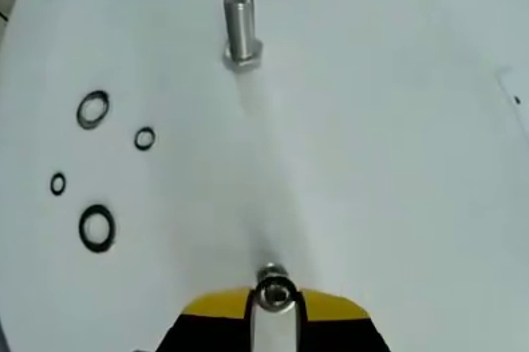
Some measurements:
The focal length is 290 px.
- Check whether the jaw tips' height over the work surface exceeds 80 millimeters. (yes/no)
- No
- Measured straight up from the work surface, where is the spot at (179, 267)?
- About 0 millimeters
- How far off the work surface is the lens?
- About 184 millimeters
